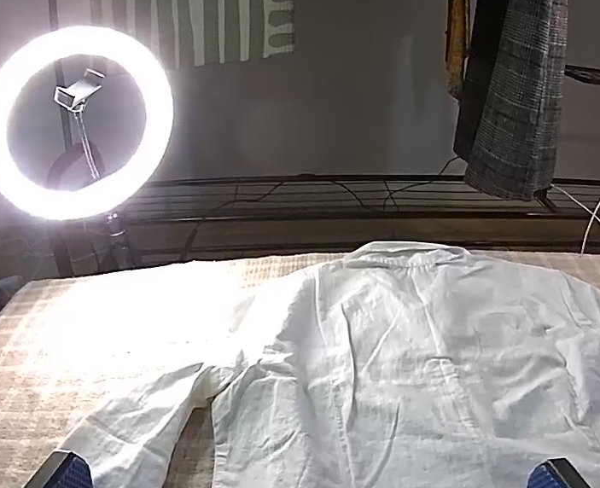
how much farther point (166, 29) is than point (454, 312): 40.8cm
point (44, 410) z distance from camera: 50.2cm
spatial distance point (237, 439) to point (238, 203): 92.4cm
